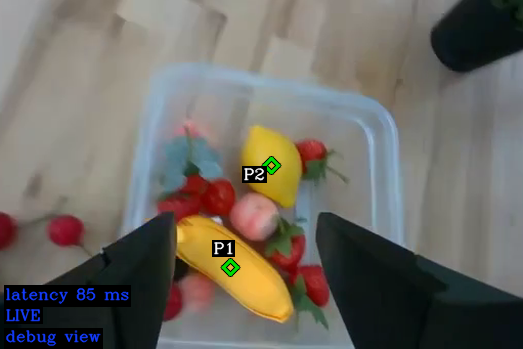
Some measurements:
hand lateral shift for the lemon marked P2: 3cm to the right
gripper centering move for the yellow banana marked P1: 0cm to the left, then 8cm down
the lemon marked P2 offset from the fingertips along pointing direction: 12cm
